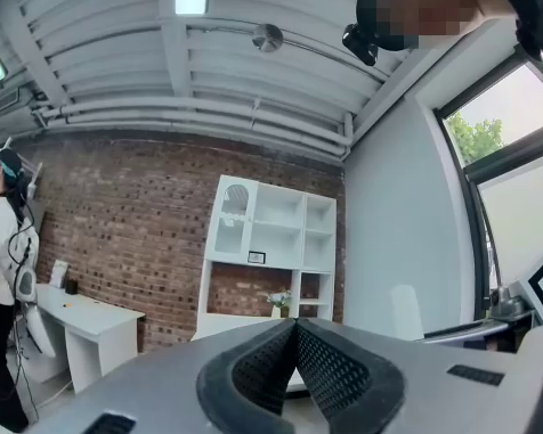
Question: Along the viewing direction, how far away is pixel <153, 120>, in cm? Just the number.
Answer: 155.0

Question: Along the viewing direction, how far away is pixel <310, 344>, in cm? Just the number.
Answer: 8.1

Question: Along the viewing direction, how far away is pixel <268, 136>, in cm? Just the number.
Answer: 172.0

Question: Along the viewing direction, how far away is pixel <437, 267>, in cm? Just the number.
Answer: 71.8

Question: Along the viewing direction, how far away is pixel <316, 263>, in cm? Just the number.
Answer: 150.5

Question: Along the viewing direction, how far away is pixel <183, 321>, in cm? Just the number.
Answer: 122.3

